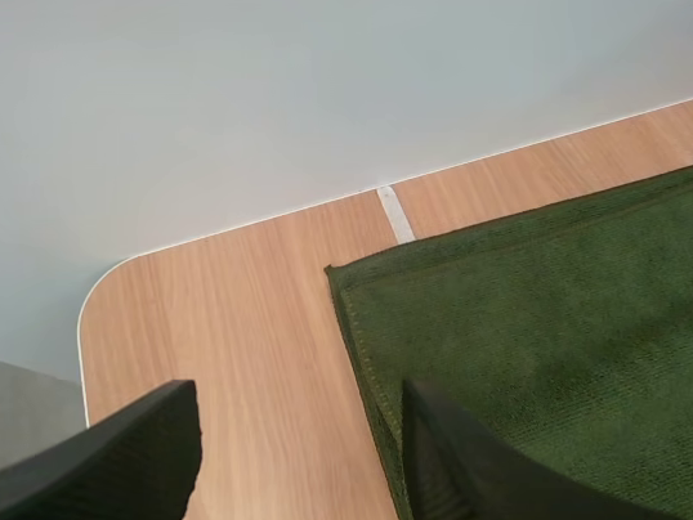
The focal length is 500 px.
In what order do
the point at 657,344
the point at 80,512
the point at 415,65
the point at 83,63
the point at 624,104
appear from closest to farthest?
the point at 80,512 → the point at 83,63 → the point at 415,65 → the point at 657,344 → the point at 624,104

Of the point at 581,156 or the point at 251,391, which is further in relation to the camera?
the point at 581,156

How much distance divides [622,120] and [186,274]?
1.073 ft

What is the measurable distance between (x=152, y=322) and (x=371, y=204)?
0.162 metres

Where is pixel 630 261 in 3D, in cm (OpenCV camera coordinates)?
(18.1, 0.1, 31.6)

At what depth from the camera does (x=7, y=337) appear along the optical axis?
0.380 metres

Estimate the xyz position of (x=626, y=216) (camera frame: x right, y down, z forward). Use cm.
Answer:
(18.6, -2.9, 32.8)

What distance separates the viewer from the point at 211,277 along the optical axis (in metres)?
0.326

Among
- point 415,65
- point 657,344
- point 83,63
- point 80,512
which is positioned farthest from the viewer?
point 657,344

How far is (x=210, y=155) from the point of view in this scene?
0.264 m

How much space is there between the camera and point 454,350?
0.975 feet

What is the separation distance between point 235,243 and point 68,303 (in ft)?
0.444

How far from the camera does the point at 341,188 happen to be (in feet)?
1.103

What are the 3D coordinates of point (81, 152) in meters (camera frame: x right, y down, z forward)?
(-0.123, -0.050, 0.234)

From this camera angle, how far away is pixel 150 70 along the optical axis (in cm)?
20.4

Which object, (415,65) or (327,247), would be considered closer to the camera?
(415,65)

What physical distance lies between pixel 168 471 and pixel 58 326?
1.128 feet

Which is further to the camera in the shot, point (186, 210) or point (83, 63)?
point (186, 210)

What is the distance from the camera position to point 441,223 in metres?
0.336

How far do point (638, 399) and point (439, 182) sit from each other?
182 millimetres

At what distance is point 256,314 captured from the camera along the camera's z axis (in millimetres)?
315

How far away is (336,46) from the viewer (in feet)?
0.737

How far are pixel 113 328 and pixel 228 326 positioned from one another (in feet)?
0.240
